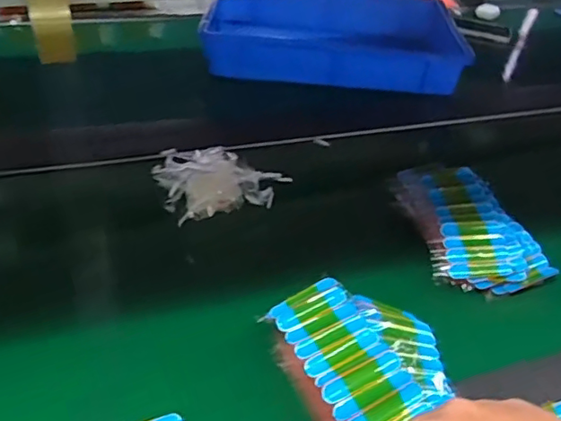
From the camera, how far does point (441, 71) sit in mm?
886

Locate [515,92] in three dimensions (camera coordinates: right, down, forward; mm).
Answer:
(646, -326, 1492)

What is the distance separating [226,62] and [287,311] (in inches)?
21.89

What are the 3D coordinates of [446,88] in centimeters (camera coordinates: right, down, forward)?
(27.5, -20.2, 90.1)

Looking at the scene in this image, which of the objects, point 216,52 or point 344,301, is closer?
point 344,301

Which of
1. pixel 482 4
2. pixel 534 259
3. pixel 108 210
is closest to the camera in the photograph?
pixel 534 259

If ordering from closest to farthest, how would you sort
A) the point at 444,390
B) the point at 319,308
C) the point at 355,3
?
the point at 444,390 < the point at 319,308 < the point at 355,3

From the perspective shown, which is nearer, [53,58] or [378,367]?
[378,367]

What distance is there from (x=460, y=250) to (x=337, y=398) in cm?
23.7

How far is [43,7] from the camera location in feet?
2.002

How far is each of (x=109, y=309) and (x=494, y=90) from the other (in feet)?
4.013

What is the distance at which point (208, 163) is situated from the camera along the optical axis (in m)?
0.612

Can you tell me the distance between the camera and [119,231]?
848 millimetres

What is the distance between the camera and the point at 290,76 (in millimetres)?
909

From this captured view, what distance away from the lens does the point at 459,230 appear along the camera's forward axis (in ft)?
1.872

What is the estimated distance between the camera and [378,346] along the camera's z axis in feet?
1.386

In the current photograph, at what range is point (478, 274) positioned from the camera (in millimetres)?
550

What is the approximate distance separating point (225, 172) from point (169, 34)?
2.341 ft

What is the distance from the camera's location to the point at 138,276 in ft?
2.780

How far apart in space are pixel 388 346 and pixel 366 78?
1.877ft

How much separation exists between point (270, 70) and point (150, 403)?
21.35 inches

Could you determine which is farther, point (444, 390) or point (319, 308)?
point (319, 308)

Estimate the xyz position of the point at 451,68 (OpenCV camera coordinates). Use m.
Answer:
(0.277, -0.230, 0.884)
